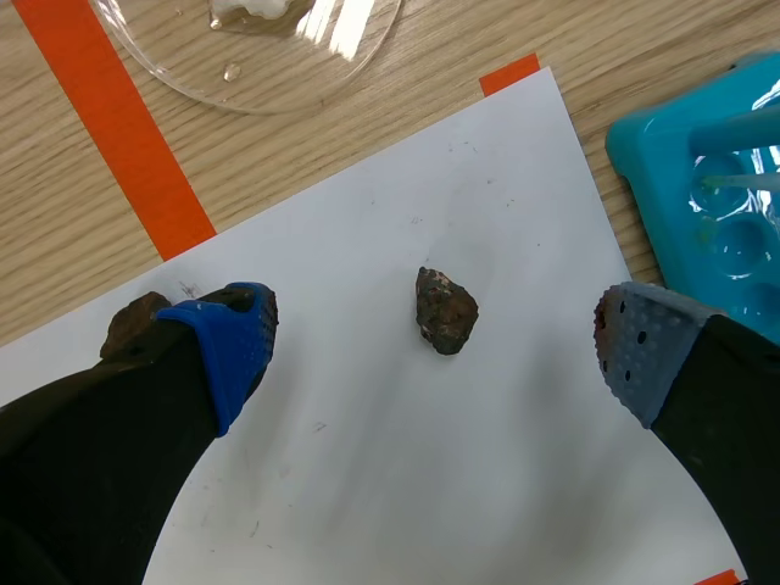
As the camera sees it, how much left or right, up or down, and forward or back does the petri dish at column 237, row 60 need to travel to get to the small dark brown mineral at column 447, row 311? right 6.4 cm; down 7.6 cm; back 0.1 cm
Does the small dark brown mineral measure under 4 cm across? Answer yes or no. yes
